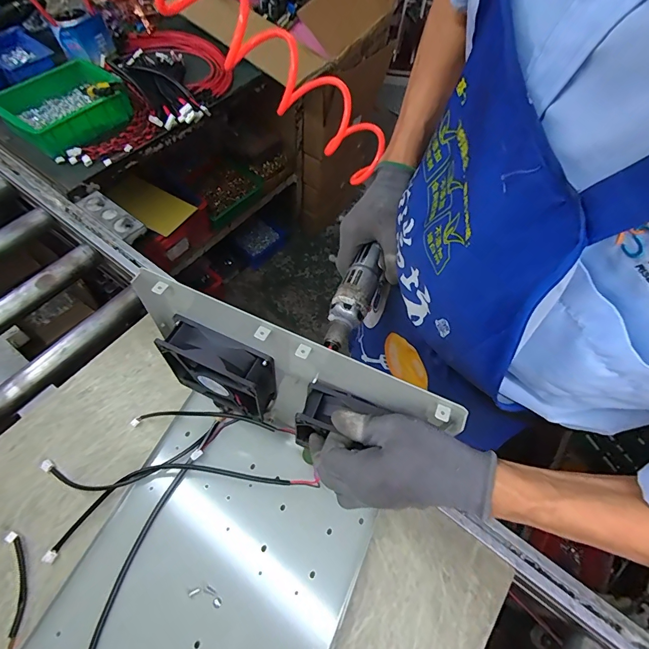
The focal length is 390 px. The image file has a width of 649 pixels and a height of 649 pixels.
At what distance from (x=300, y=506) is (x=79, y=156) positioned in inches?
33.44

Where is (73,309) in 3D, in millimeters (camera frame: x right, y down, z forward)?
(-800, -49, 1247)

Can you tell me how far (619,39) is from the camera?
0.15 m

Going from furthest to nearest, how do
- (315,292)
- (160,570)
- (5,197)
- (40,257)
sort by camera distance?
(315,292), (40,257), (5,197), (160,570)

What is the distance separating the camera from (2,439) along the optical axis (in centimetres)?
55.9

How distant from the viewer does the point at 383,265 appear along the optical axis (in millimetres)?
452

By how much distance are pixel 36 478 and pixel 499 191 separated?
2.179 ft

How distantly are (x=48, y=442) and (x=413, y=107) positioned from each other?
66.7cm

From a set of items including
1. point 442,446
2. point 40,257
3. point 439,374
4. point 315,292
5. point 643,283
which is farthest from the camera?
point 315,292

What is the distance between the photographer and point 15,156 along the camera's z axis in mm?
843

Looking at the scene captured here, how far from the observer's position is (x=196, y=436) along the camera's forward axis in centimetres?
57.8

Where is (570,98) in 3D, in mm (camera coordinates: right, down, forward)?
(112, -104, 179)

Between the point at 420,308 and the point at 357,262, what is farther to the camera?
the point at 357,262

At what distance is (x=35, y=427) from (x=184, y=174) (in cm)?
95.3

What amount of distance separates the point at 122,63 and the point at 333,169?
84.4cm

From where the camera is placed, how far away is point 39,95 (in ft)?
2.87

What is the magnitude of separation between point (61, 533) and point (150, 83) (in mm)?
1000

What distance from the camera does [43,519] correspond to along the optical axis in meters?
0.52

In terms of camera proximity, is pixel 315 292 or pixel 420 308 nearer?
pixel 420 308

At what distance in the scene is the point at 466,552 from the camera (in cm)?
54.3

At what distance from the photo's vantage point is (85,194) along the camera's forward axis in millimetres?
817

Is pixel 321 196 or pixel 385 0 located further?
pixel 321 196

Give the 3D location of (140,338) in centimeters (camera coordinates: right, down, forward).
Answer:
(-31.0, 2.4, 65.9)
